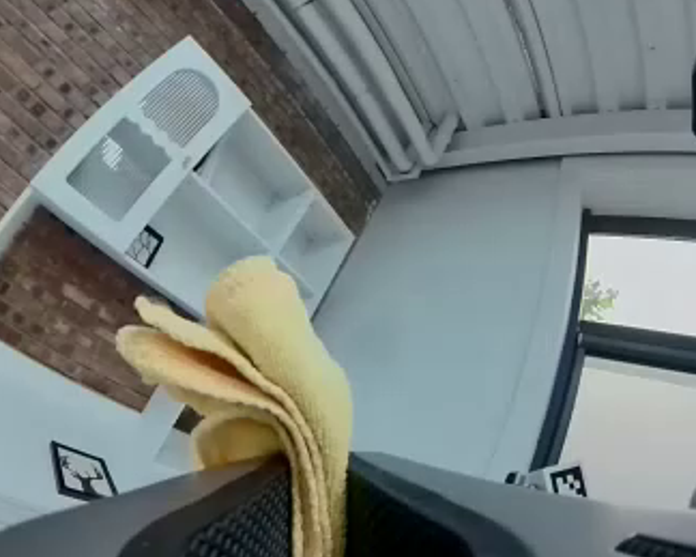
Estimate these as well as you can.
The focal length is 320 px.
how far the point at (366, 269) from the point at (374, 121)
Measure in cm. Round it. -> Roughly 76 centimeters.
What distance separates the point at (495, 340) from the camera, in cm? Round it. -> Roughly 114 centimeters.
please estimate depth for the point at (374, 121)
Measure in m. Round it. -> Roughly 1.54 meters.
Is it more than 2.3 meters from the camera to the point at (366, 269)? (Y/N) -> N.
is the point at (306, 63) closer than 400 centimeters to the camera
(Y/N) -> Y.
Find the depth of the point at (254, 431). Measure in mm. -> Roughly 97 millimeters.
